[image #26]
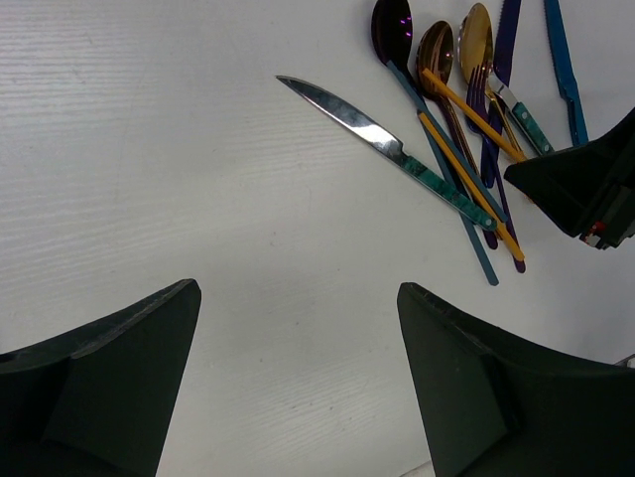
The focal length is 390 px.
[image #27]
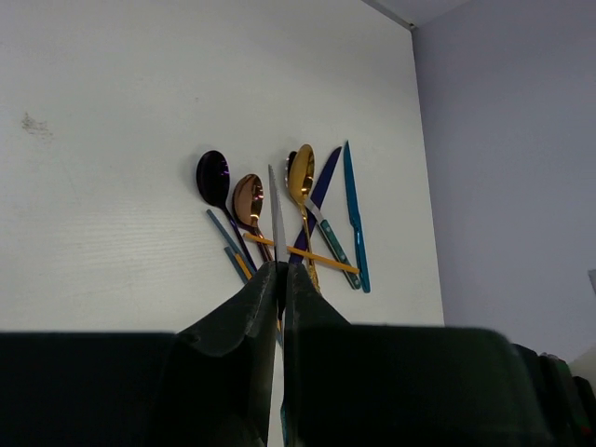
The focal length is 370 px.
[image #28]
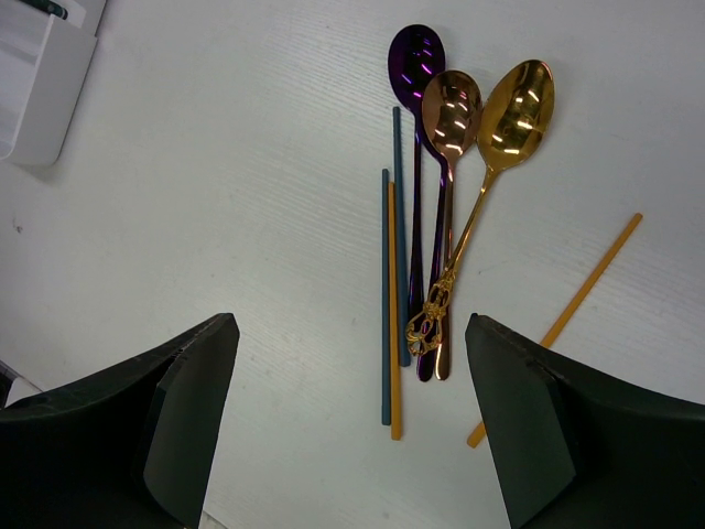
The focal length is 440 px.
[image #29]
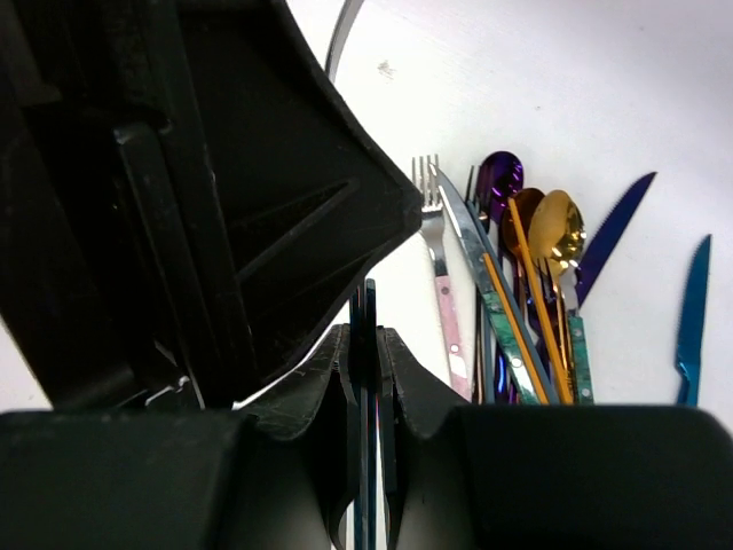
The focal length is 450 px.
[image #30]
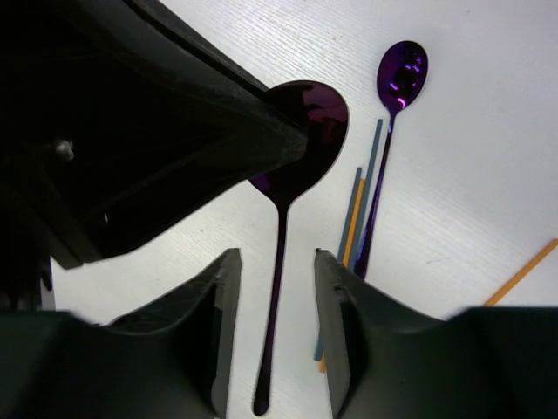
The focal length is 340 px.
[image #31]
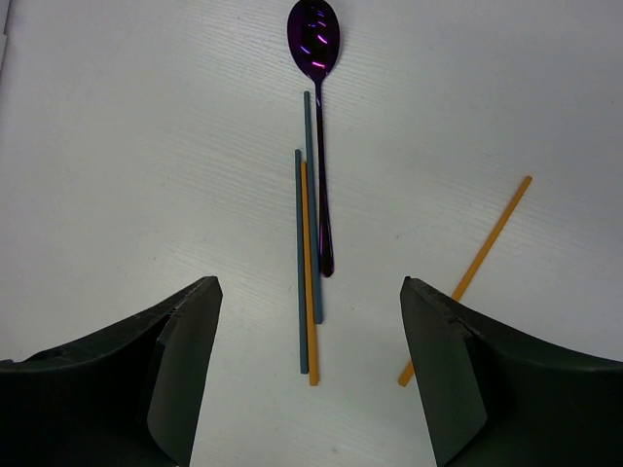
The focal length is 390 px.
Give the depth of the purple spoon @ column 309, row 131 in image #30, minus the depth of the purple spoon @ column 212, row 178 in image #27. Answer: -21 centimeters.
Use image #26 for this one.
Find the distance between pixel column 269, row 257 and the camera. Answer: 29 centimeters.
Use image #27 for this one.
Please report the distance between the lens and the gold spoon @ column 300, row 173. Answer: 40 centimeters.
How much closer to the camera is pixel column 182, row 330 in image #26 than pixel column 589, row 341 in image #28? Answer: 14 centimeters.
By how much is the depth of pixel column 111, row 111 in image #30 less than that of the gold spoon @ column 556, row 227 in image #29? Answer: 27 centimeters.
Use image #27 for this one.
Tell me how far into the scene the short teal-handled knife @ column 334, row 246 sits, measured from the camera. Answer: 46 centimeters.
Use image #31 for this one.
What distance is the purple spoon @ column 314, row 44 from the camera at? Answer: 27 centimeters.
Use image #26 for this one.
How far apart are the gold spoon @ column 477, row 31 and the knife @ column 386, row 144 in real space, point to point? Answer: 11 centimeters.
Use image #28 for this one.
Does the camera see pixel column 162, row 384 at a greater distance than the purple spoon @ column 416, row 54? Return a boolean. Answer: False
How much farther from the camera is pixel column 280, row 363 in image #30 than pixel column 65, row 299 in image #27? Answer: 8 centimeters.
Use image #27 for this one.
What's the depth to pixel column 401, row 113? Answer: 63 centimeters.
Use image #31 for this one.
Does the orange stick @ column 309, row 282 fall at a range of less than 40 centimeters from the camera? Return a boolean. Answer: True
